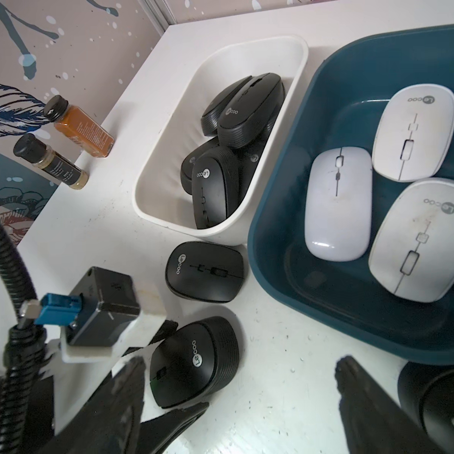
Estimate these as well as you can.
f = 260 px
Query: The white tub located at (222, 51), the blue tub located at (429, 35): which is nearer to the fingertips?
Result: the blue tub
